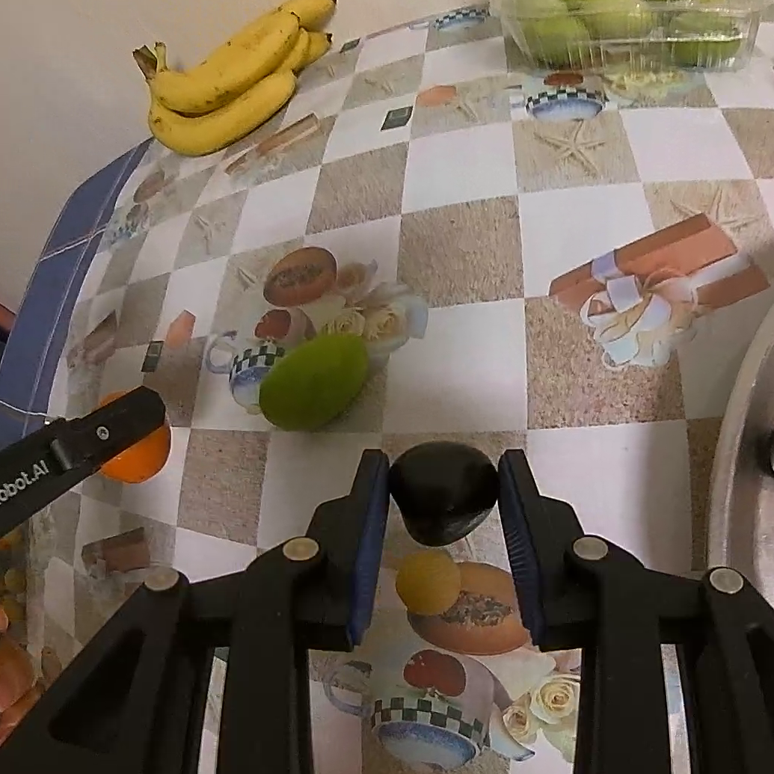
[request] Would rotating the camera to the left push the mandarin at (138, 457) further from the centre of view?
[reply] no
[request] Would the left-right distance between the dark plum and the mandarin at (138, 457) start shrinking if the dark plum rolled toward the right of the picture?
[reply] no
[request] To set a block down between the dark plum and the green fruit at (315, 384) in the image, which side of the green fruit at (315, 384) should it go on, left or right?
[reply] right
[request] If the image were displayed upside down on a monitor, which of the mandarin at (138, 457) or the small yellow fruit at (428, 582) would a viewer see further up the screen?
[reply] the small yellow fruit
